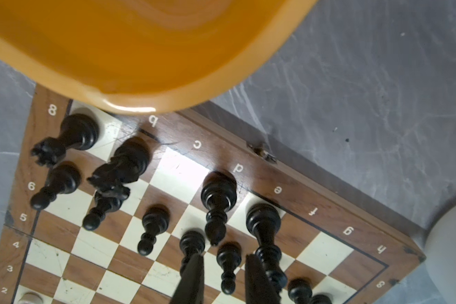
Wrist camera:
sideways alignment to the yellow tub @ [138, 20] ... 4 cm left
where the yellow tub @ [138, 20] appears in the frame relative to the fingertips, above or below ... above
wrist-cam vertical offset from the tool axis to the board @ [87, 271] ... 7 cm down
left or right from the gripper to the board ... left
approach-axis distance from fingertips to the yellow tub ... 6 cm
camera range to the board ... 16 cm
